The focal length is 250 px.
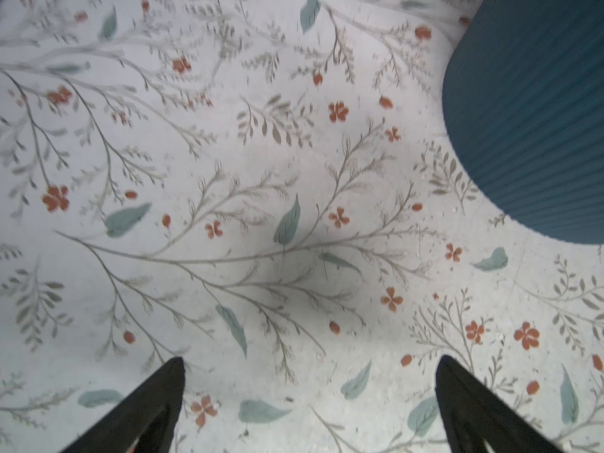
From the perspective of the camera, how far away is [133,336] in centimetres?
16.2

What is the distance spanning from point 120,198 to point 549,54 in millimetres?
254

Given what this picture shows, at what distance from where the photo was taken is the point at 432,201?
184mm

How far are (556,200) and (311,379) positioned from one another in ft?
0.59

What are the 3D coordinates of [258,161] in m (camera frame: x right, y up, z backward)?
(-0.032, 0.045, -0.188)

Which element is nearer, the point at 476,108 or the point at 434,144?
the point at 476,108

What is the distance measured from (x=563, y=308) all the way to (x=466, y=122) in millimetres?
138

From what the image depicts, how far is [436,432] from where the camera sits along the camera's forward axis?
0.15 metres

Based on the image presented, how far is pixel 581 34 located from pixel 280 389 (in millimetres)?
218

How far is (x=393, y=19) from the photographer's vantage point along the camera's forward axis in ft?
0.71

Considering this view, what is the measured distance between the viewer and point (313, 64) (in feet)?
0.68

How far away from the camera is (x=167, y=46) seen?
0.21 m

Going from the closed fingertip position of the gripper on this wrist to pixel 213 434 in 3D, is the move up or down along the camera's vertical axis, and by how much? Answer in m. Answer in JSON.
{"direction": "down", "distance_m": 0.064}

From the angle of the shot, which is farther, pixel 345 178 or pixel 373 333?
pixel 345 178

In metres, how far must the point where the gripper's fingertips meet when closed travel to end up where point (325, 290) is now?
0.08

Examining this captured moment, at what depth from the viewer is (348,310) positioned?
0.17 metres

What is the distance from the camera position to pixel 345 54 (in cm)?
20.9

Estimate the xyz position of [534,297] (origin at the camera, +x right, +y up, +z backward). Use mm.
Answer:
(161, -46, -171)

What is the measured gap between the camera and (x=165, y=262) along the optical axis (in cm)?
17.2

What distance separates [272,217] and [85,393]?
0.490 ft

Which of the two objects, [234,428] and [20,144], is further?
[20,144]

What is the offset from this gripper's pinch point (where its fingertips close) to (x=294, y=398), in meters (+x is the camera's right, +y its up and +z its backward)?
(-0.006, -0.048, -0.063)

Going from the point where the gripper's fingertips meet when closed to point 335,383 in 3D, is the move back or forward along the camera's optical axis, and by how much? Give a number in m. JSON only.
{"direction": "forward", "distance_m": 0.064}

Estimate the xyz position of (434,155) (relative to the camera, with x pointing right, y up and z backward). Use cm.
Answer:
(10.2, 5.1, -19.2)

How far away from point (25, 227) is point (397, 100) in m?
0.28
